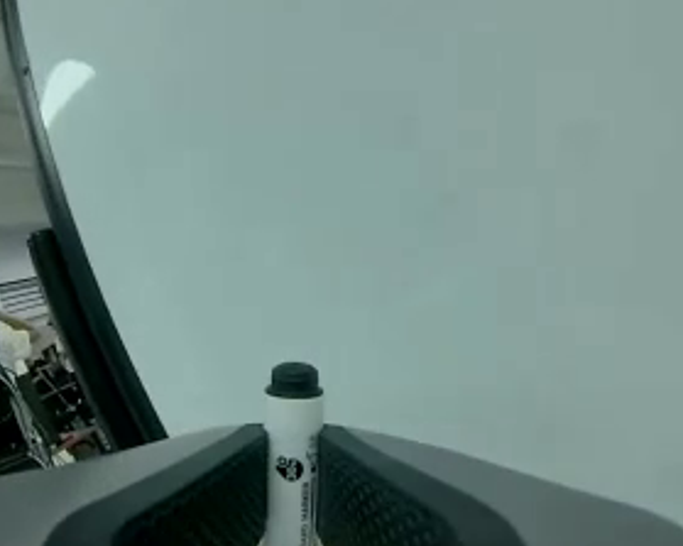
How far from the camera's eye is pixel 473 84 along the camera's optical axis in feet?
0.384

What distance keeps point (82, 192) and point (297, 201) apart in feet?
0.417

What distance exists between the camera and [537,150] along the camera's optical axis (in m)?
0.115

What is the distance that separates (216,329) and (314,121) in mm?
98

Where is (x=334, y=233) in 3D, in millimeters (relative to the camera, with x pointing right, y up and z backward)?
(-3, 15, -138)

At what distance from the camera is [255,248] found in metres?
0.147

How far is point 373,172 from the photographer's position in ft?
0.429

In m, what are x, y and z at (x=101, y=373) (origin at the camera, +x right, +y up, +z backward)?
(-0.138, -0.060, -0.185)

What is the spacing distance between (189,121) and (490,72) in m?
0.122

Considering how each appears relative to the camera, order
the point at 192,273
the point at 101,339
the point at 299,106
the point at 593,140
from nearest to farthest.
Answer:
the point at 593,140, the point at 299,106, the point at 192,273, the point at 101,339

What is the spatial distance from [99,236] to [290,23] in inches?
5.55

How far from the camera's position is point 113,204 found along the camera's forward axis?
0.164 meters

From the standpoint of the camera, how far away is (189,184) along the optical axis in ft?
0.494

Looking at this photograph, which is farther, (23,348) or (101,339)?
(23,348)

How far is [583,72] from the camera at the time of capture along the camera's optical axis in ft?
0.350

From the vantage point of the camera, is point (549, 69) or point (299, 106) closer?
point (549, 69)

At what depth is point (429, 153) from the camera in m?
0.125

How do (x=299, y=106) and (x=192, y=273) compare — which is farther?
(x=192, y=273)

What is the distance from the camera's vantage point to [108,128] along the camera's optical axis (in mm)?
158

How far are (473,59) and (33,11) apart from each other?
0.270m

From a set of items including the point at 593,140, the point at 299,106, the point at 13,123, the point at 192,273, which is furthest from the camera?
the point at 13,123

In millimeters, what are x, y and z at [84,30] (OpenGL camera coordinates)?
(-140, 135, -154)
